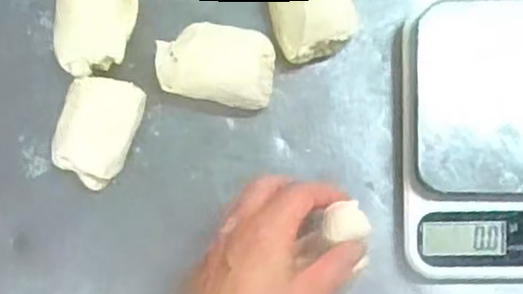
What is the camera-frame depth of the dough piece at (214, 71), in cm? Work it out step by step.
Edges: (155, 53), (274, 73)
True span across the line of sight ≈ 8.0 cm
Apparent span = √((274 - 155)² + (73 - 53)²) = 121 px
Focal length ≈ 720 px
Distance = focal length · true span / apparent span = 720 · 8.0 / 121 = 47.6 cm
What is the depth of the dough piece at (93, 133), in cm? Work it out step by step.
Edges: (125, 81), (89, 189)
True span across the line of sight ≈ 7.8 cm
Apparent span = √((125 - 89)² + (189 - 81)²) = 114 px
Distance = focal length · true span / apparent span = 720 · 7.8 / 114 = 49.3 cm
